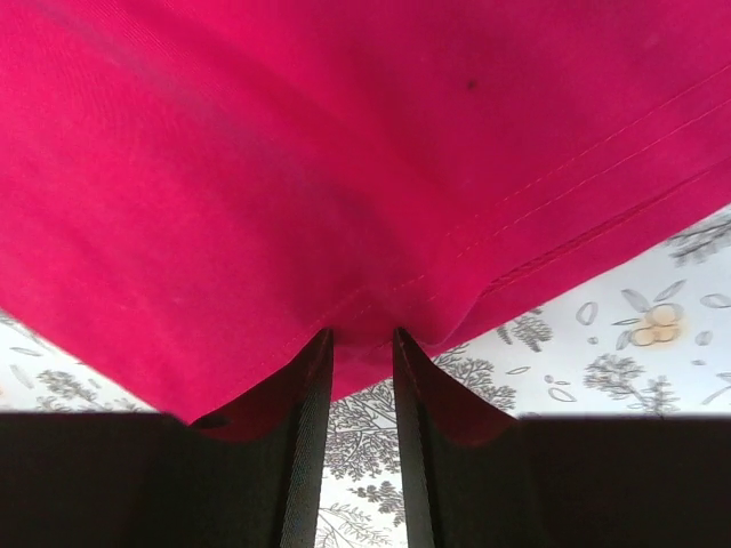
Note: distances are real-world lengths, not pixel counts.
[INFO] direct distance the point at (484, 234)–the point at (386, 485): 0.141 m
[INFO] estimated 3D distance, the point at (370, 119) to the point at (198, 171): 0.049 m
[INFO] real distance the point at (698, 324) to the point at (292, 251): 0.127 m
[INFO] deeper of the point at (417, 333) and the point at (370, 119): The point at (417, 333)
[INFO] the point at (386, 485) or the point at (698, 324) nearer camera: The point at (698, 324)
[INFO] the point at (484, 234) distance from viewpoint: 0.123 m
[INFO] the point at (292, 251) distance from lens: 0.133 m
